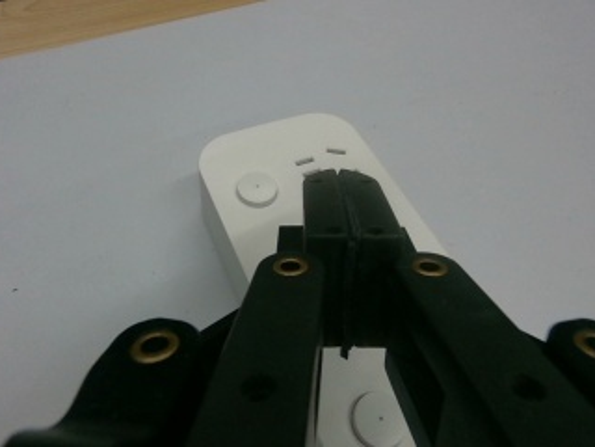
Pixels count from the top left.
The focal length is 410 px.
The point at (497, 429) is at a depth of 5 cm.
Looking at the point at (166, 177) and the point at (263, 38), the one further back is the point at (263, 38).
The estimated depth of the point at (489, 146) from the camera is 22 cm.
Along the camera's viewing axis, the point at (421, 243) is 13 cm out.
